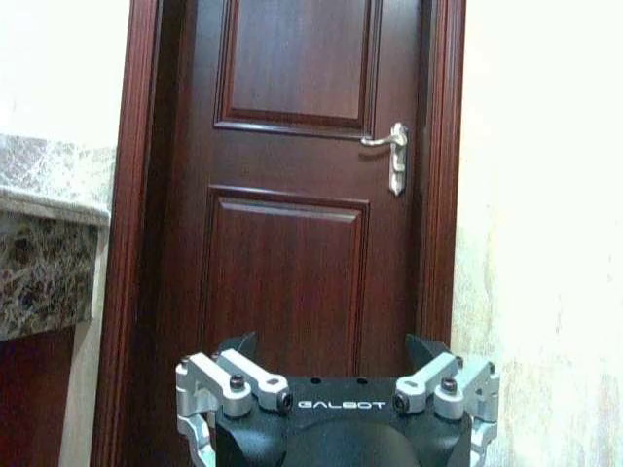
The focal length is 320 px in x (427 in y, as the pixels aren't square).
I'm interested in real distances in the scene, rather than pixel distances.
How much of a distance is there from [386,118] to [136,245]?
67.2 cm

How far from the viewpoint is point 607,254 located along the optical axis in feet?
2.353

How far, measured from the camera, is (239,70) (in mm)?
871

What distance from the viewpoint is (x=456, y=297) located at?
2.370 feet

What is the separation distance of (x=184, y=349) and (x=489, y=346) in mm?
748

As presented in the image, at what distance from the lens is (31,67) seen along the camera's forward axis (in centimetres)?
79.1

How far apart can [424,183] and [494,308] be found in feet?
0.873

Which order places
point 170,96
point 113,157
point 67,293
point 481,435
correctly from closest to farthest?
point 481,435 < point 67,293 < point 113,157 < point 170,96

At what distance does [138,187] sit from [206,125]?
0.220 m

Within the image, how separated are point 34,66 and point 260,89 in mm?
562

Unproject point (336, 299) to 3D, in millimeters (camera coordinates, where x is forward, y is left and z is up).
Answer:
(828, -49, -118)

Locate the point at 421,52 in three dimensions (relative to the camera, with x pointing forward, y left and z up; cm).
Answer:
(83.0, -27.4, 36.8)

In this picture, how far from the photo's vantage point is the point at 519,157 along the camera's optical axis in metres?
0.736

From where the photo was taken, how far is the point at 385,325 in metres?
0.818

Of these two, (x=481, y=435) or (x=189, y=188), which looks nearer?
(x=481, y=435)

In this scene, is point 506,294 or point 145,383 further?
point 145,383

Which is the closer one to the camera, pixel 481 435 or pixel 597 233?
pixel 481 435

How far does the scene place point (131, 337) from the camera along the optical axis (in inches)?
28.87

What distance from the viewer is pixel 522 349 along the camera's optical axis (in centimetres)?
71.0

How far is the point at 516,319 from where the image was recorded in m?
0.714

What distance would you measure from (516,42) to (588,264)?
421mm

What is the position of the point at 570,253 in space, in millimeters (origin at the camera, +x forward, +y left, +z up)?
(720, -578, -25)

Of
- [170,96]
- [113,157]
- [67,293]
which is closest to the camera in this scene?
[67,293]
